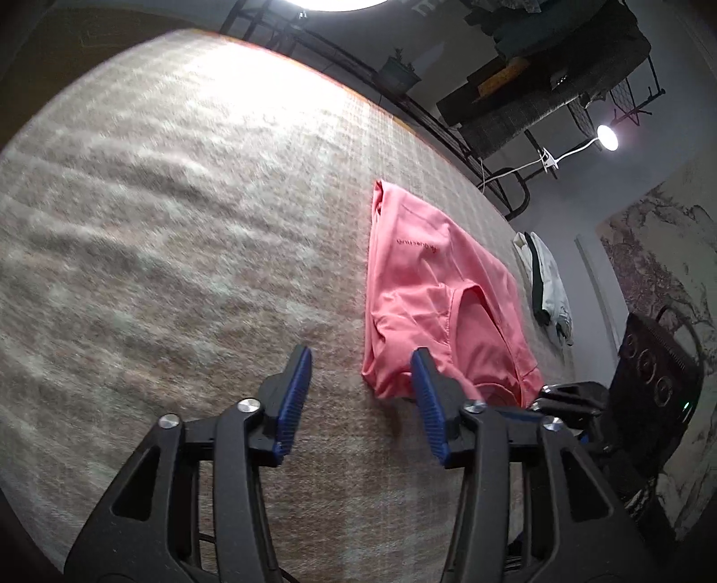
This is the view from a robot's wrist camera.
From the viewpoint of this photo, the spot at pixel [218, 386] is 120 millimetres away.
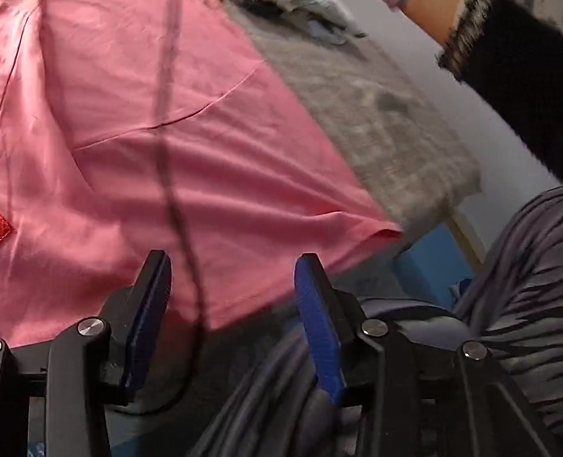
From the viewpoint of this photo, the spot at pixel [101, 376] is 64 millimetres away.
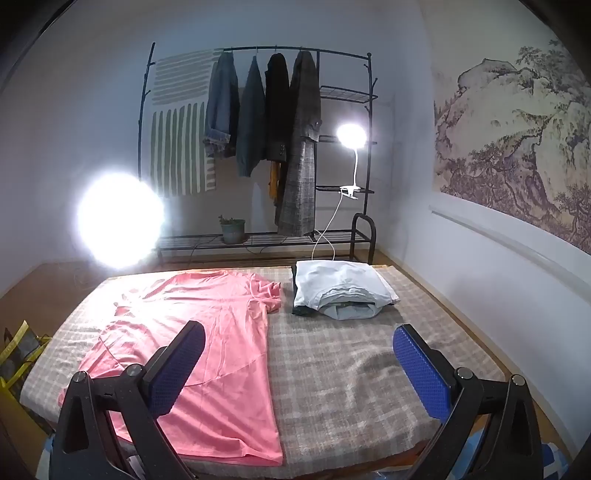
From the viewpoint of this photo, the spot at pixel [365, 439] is 239 millimetres away.
